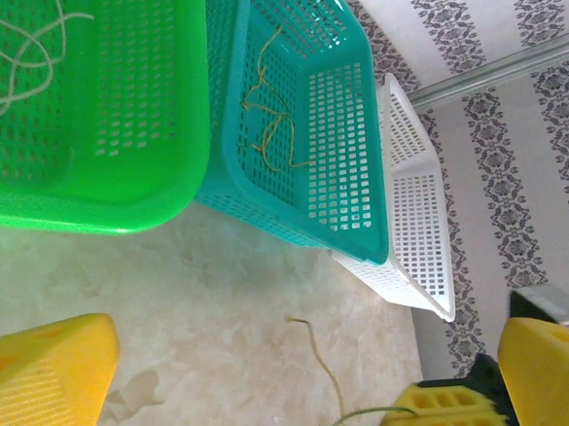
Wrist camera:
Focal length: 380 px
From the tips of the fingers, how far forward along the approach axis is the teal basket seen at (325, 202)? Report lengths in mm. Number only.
356
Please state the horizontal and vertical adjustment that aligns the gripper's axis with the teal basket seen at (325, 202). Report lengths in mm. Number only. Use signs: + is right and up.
(22, -145)
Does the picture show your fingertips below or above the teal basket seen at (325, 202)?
below
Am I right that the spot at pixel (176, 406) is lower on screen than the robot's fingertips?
yes
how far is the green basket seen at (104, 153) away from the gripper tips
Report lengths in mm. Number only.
222
